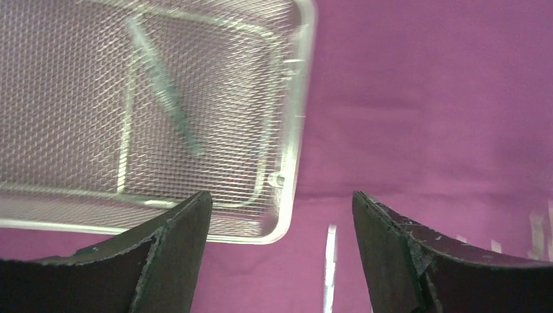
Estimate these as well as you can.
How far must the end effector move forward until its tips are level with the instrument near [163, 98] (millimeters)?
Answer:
The instrument near [163, 98]: 174 mm.
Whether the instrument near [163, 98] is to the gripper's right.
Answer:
no
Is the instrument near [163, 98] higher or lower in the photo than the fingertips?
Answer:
In the photo, the instrument near [163, 98] appears higher than the fingertips.
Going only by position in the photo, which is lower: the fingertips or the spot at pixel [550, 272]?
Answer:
In the photo, the spot at pixel [550, 272] appears lower than the fingertips.
